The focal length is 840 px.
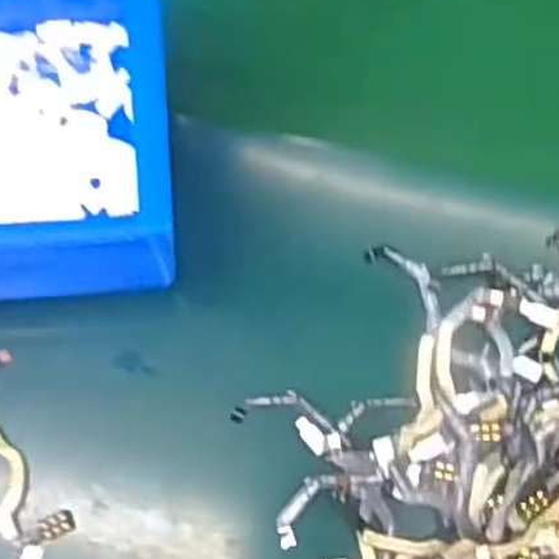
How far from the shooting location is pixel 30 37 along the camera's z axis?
10.20 inches

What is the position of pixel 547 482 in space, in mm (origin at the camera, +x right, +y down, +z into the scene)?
(69, 52, 218)

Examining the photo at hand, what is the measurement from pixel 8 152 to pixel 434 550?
0.546ft

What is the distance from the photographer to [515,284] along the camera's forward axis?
23.5cm

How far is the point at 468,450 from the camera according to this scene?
0.223m

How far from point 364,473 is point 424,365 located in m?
0.033

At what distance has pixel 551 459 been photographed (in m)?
0.220

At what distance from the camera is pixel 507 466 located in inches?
8.71

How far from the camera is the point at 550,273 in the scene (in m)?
0.242

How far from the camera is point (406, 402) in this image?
23.2cm

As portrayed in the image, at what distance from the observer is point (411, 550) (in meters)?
0.216

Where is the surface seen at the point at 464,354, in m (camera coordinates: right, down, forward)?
(0.051, 0.020, 0.232)

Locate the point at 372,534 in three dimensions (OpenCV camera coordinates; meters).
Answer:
(0.024, 0.066, 0.218)

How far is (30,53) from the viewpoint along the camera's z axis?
0.845 ft
